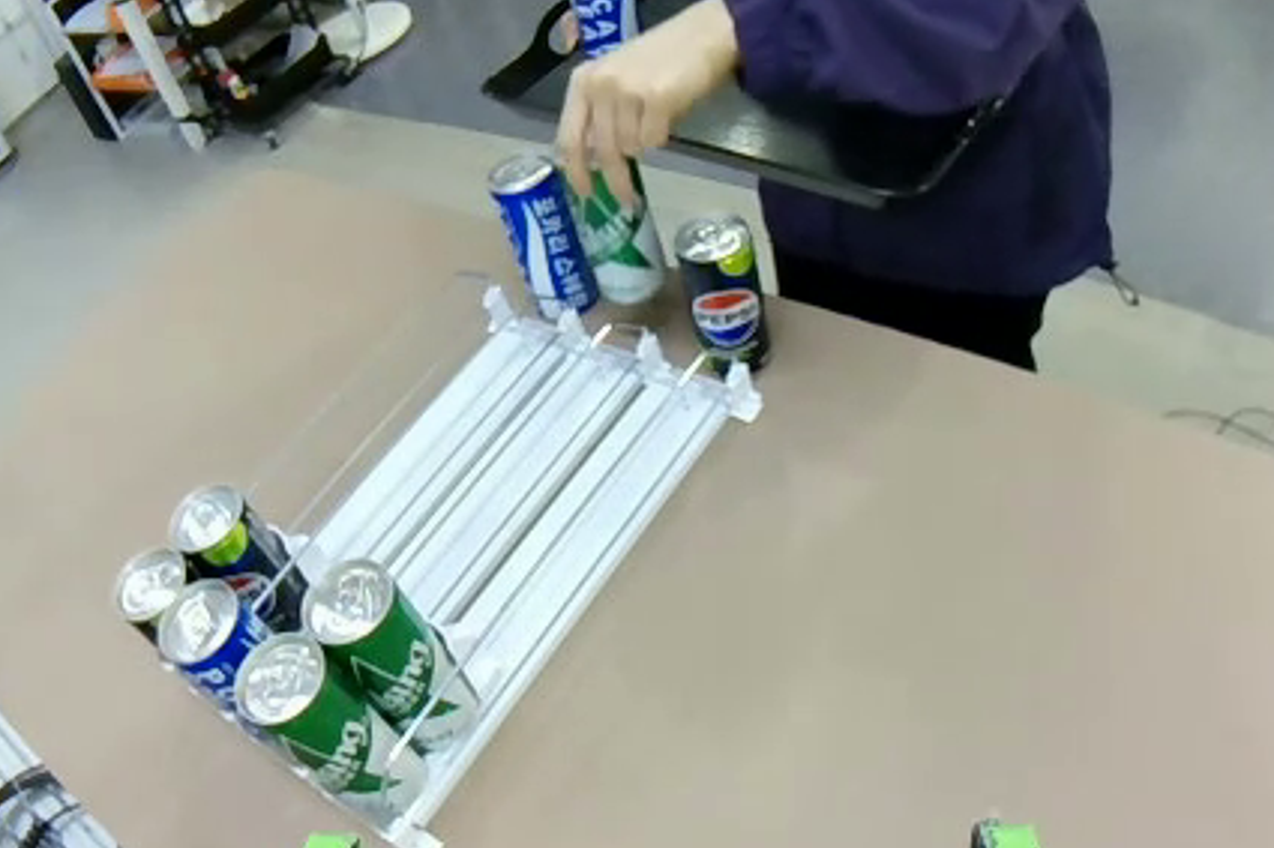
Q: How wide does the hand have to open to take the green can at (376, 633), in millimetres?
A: around 53 mm
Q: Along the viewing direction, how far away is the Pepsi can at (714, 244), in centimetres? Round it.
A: around 69 cm
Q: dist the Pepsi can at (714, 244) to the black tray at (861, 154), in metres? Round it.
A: around 0.11 m
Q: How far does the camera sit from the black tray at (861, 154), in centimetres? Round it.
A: around 66 cm
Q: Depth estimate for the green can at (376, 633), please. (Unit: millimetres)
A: around 529 mm
